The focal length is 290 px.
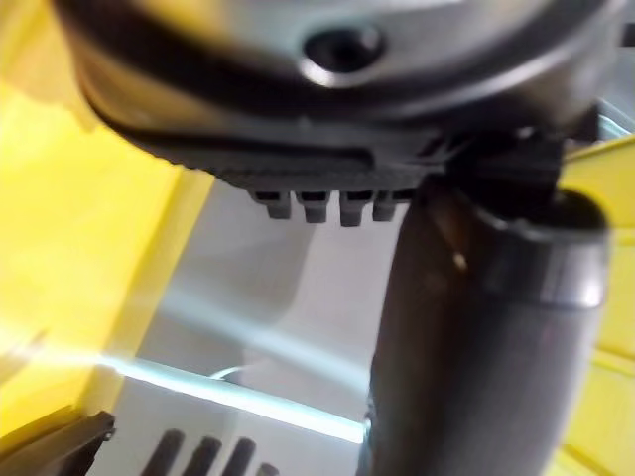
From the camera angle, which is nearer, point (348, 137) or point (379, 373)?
point (348, 137)

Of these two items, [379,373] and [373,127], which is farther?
[379,373]

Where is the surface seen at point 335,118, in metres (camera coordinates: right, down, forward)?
(0.001, -0.022, 0.047)

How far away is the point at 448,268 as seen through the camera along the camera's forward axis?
51 millimetres

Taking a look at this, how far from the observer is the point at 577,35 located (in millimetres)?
39

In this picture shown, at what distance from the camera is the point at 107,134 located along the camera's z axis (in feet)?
0.727

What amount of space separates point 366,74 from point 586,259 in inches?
1.69

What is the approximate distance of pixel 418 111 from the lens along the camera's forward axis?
1.79 inches

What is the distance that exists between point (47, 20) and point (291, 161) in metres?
0.175

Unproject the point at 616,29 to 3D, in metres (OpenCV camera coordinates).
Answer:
(0.039, -0.031, 0.038)

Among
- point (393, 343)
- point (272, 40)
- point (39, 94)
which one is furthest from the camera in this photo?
point (39, 94)

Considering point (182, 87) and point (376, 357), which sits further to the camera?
point (376, 357)

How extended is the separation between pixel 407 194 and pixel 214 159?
5.6cm

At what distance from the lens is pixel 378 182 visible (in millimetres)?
72

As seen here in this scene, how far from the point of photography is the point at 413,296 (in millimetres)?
59

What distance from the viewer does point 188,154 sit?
5.5cm

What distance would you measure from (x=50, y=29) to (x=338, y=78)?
0.186 meters

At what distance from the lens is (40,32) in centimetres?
13.1

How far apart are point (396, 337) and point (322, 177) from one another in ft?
0.131

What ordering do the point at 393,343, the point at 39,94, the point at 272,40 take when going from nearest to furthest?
the point at 272,40, the point at 393,343, the point at 39,94

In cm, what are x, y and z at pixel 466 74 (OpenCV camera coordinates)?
(2.0, -2.7, 4.3)

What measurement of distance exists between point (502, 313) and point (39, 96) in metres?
0.222

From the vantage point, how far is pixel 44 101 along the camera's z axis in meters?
0.151
